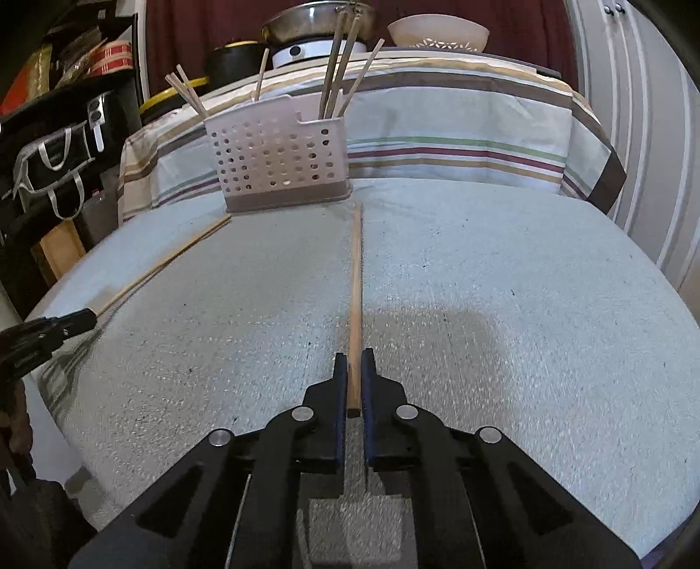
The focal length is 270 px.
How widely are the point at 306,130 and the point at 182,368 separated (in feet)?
0.921

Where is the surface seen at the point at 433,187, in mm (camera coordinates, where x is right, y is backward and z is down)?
(112, -336, -148)

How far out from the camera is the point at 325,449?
0.065m

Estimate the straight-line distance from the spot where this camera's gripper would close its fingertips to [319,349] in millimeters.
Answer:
26

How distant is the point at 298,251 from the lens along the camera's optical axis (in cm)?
23.0

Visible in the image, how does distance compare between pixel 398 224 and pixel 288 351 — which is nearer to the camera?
pixel 288 351

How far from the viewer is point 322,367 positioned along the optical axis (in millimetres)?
135

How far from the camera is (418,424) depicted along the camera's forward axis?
7.1cm

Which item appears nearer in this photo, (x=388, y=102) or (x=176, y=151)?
(x=388, y=102)

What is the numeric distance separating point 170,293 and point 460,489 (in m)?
0.252

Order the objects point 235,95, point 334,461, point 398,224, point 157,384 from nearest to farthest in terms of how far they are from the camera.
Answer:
point 334,461, point 157,384, point 398,224, point 235,95

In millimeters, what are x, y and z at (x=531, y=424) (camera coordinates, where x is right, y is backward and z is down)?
(83, -93, 60)

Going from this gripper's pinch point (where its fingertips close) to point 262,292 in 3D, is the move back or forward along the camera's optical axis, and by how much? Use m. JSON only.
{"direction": "forward", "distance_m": 0.060}

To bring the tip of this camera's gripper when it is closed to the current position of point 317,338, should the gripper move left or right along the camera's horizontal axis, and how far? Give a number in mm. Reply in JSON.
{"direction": "left", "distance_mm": 21}

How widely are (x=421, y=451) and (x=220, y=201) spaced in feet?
1.548

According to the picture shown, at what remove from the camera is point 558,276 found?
0.169 m

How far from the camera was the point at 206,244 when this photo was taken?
0.271m

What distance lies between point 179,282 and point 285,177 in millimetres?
187

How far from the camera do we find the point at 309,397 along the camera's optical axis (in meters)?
0.087

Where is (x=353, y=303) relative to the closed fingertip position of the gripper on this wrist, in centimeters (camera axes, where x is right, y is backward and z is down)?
(0.0, -4.1, -3.1)

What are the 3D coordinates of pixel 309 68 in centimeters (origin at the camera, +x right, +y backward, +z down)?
(-9.4, -41.7, -49.2)

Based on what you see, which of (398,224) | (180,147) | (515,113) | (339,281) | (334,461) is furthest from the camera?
(180,147)

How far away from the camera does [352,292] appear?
7.05 inches

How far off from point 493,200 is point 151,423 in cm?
40.0

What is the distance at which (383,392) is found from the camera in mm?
90

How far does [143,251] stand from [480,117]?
587mm

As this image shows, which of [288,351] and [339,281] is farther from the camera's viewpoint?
[339,281]
